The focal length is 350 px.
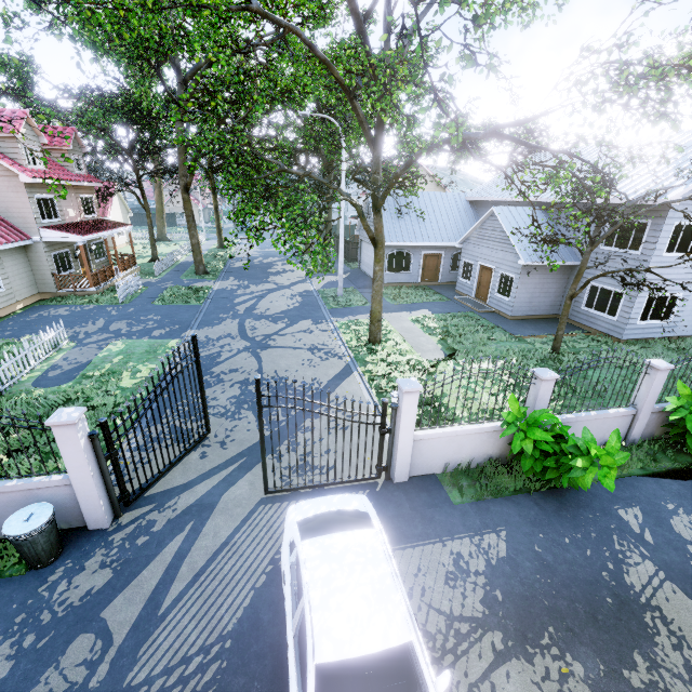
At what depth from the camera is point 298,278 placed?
27.9 m

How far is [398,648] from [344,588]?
4.17ft

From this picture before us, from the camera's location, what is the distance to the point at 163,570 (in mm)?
6035

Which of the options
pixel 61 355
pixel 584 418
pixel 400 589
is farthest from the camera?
pixel 61 355

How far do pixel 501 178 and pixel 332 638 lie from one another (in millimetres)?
29315

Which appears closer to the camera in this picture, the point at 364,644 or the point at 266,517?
the point at 364,644

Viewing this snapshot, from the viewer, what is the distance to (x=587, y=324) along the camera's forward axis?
17500 mm

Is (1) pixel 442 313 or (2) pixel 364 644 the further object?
(1) pixel 442 313

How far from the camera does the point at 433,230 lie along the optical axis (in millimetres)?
24609

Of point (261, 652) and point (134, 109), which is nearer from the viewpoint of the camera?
point (261, 652)

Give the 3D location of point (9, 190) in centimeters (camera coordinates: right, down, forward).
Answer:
(-1725, -795, 1772)

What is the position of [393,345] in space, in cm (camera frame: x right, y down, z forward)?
(211, -2, 1549)

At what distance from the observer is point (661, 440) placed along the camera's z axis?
31.1 ft

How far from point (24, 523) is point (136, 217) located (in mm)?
69089

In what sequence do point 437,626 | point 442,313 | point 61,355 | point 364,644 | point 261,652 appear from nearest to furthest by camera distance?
point 364,644 < point 261,652 < point 437,626 < point 61,355 < point 442,313

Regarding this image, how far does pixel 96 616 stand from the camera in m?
5.35

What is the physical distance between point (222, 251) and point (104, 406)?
3248 cm

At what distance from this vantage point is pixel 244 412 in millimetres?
10492

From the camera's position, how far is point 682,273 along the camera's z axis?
15078 millimetres

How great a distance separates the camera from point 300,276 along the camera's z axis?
2873cm

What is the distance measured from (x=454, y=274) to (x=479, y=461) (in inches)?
783

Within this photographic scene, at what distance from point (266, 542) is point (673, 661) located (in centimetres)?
652

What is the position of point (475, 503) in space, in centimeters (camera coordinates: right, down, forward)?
(283, 345, 759)
